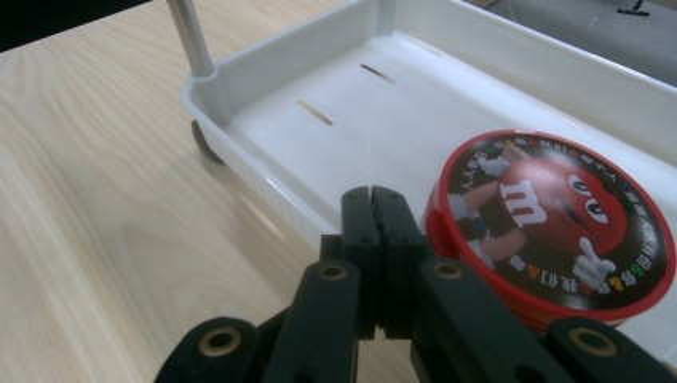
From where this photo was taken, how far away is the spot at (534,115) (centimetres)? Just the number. 23.8
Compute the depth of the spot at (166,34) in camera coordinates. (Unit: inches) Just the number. 14.6
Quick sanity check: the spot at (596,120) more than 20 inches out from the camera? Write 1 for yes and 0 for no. 0
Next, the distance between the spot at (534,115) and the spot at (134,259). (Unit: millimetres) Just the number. 278
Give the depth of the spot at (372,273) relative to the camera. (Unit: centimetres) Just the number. 7.7
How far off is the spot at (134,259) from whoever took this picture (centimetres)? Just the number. 21.3
